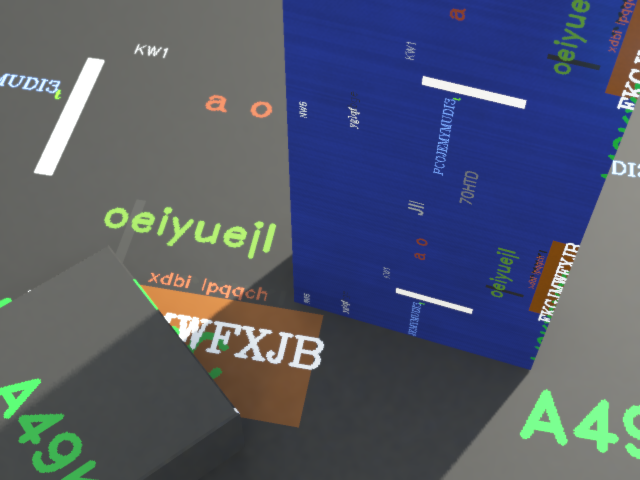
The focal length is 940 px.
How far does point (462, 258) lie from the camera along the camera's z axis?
29.7 cm

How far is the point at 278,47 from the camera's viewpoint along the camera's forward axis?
17.04 inches

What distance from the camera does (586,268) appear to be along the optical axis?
0.362m

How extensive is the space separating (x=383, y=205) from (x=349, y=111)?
39 mm

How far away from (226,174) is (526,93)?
18.0cm

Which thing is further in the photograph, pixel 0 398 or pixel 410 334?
pixel 410 334

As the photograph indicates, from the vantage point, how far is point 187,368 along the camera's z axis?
1.005 ft

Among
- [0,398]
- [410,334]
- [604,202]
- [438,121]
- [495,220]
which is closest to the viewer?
[438,121]

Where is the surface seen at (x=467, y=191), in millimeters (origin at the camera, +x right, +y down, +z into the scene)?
(42, -14, 270)

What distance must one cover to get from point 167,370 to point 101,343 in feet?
0.081

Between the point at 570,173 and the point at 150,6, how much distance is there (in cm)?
26.4

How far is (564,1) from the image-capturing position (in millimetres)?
209

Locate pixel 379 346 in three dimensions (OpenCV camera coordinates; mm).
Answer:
(22, 39, 343)

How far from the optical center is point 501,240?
28.3 centimetres

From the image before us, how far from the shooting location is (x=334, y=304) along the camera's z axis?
345 millimetres

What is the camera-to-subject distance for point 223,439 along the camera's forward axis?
0.303 meters

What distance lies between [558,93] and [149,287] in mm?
185

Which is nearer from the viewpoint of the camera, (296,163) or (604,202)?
(296,163)

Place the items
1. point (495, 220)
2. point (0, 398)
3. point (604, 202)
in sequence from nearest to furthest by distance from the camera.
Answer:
point (495, 220) → point (0, 398) → point (604, 202)

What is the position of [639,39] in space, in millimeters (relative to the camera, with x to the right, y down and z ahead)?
(71, -45, 210)

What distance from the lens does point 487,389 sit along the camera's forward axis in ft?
1.092

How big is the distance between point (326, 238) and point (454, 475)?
3.54 inches
